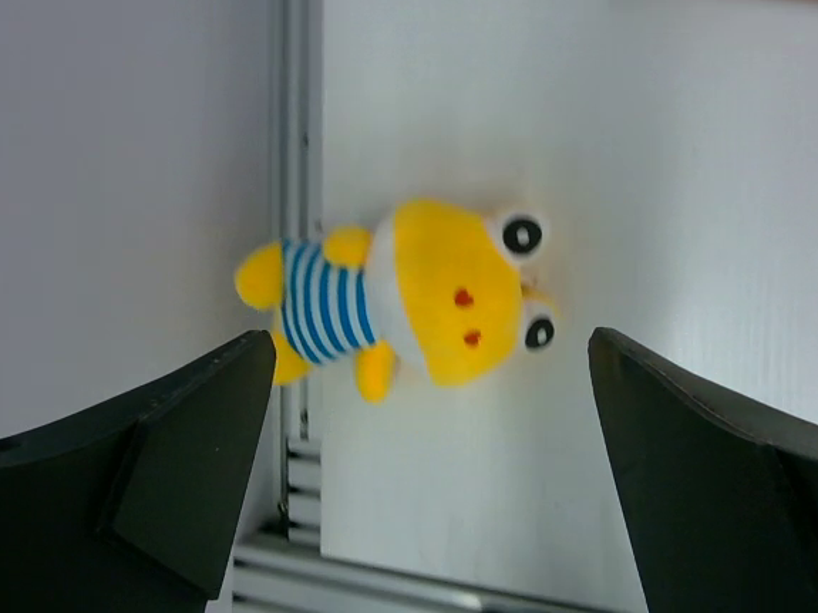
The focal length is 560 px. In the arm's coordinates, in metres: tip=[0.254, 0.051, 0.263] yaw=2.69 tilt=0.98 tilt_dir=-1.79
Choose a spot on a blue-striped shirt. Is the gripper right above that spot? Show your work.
Blue-striped shirt: at (325, 306)
Where the gripper would land: (546, 323)
Error right in the image ≈ -0.134 m
Error up in the image ≈ 0.011 m
Image right, in the arm's axes = (cos(yaw), sin(yaw)) = (cos(2.69), sin(2.69)) = (-0.900, 0.436)
Image up, in the arm's axes = (-sin(yaw), cos(yaw)) = (-0.436, -0.900)
Move = error right × image right + error up × image up = -0.134 × (-0.900, 0.436) + 0.011 × (-0.436, -0.900) = (0.116, -0.068) m
New position = tip + move = (0.254, 0.051) + (0.116, -0.068) = (0.370, -0.017) m
Length of the move = √(0.116² + (-0.068)²) = 0.134 m
Lined up (within 0.02 m)? 0.134 ≥ 0.02, so no
